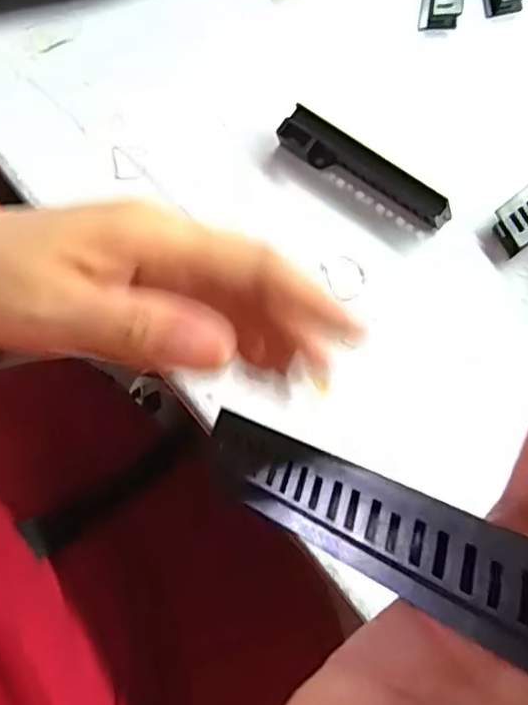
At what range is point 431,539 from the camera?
0.144 meters

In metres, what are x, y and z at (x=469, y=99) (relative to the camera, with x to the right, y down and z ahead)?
(0.129, -0.160, 0.367)

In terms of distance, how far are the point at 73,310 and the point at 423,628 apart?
12.5cm

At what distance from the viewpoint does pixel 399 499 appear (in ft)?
0.505

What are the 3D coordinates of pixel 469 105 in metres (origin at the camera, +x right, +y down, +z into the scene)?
(0.129, -0.156, 0.368)

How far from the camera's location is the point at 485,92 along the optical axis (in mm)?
365

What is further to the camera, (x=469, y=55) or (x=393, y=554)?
(x=469, y=55)

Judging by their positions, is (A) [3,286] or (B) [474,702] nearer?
(B) [474,702]

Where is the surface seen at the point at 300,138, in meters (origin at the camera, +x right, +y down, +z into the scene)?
(0.019, -0.113, 0.307)

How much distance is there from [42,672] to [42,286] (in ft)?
0.591

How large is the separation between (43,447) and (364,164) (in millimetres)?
333

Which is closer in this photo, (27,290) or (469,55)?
(27,290)

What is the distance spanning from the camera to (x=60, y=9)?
341mm

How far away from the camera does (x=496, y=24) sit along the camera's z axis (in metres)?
0.353

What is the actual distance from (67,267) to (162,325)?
40 millimetres

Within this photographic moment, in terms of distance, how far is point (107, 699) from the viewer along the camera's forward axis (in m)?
0.360

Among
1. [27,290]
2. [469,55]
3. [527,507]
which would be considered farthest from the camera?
[469,55]

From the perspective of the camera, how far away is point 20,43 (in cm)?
33.4

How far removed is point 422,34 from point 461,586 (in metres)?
0.327

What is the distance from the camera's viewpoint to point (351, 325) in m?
0.211

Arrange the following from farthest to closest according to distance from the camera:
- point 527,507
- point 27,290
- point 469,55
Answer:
point 469,55
point 27,290
point 527,507

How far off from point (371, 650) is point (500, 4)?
1.167ft

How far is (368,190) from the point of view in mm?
317
